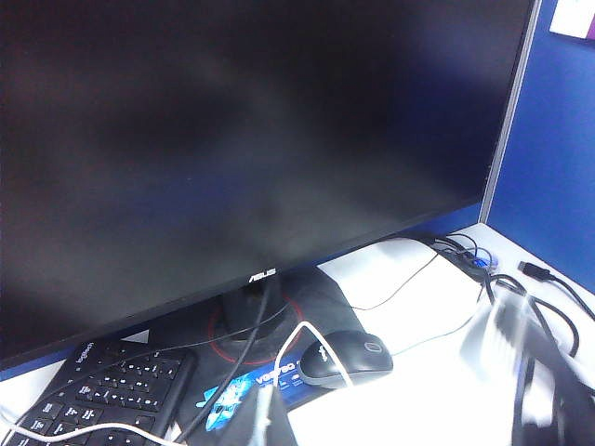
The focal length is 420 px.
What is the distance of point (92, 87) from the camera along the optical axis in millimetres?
281

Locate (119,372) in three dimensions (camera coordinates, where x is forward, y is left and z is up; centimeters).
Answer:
(48.2, 21.1, -16.8)

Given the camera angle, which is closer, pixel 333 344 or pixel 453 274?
pixel 333 344

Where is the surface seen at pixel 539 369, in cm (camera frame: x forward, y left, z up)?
(18.9, -10.4, -6.5)

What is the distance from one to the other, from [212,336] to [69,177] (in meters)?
0.29

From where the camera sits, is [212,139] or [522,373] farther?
[212,139]

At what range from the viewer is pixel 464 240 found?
0.77 metres

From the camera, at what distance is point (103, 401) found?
0.45m

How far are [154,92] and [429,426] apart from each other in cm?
41.0

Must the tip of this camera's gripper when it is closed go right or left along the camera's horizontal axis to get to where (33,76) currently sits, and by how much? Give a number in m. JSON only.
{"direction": "left", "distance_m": 0.160}

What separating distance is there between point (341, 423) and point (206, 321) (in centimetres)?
20.8

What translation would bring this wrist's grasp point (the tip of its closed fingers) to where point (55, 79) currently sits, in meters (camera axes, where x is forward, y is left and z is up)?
(0.175, 0.150, 0.130)

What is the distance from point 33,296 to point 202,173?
0.558ft

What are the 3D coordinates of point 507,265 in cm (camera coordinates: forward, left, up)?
(70.8, -33.7, -6.9)

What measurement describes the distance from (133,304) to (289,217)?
6.62 inches

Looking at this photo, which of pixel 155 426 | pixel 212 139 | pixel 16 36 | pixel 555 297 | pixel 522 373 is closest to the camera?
pixel 522 373

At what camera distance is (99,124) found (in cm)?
29.5

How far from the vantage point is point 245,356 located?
0.48 meters

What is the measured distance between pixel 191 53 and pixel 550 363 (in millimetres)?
284

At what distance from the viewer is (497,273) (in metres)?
0.69

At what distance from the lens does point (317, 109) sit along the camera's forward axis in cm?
36.7

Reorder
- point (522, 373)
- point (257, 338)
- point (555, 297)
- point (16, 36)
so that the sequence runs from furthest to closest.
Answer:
point (555, 297)
point (257, 338)
point (16, 36)
point (522, 373)

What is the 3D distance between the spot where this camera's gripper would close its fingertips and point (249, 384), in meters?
0.42

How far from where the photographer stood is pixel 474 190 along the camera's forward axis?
21.07 inches

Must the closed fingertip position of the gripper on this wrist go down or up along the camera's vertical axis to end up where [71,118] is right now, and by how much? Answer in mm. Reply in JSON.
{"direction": "up", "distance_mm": 109}

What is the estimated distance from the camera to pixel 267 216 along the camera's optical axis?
16.09 inches

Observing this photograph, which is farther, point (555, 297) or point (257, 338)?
point (555, 297)
